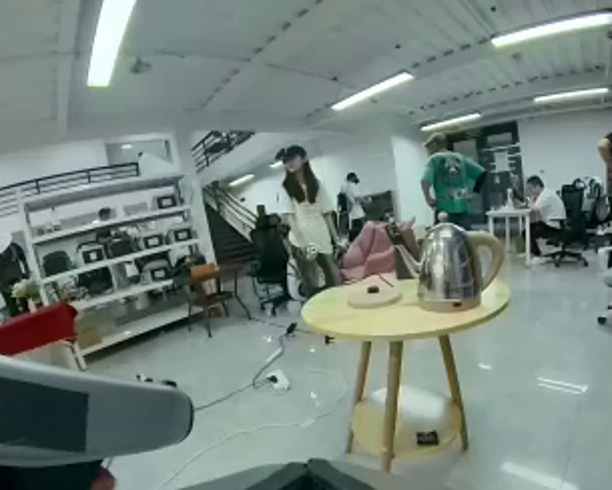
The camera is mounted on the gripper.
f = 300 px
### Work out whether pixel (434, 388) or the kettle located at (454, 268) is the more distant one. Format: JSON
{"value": "pixel (434, 388)"}

